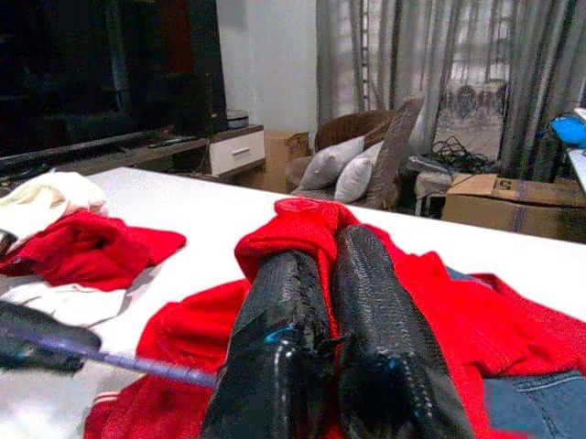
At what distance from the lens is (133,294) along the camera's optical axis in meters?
0.543

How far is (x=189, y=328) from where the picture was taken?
0.325 m

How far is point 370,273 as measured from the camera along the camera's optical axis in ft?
0.229

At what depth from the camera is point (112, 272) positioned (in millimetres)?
524

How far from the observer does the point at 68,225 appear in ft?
1.598

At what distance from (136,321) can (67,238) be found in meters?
0.147

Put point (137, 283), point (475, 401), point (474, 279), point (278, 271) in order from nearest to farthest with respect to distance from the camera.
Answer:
point (278, 271) → point (475, 401) → point (474, 279) → point (137, 283)

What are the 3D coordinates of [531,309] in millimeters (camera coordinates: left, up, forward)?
(-270, -104, 412)

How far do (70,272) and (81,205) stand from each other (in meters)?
0.096

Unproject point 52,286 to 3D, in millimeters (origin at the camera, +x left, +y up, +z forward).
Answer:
(318, -92, 485)

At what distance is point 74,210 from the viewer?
1.685 feet

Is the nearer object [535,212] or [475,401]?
[475,401]

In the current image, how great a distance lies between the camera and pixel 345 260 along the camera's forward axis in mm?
75

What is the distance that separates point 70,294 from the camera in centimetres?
49.1

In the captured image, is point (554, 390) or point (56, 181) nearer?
point (554, 390)

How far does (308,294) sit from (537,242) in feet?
2.307

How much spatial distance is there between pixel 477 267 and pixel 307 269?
0.569 meters

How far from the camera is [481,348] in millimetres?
299

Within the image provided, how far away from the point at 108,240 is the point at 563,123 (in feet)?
4.867

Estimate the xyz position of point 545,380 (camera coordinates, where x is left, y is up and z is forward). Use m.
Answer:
(-0.208, -0.134, 0.301)

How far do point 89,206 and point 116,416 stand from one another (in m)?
0.328

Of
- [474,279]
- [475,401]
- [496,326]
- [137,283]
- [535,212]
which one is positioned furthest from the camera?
[535,212]

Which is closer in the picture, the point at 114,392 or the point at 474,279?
the point at 114,392
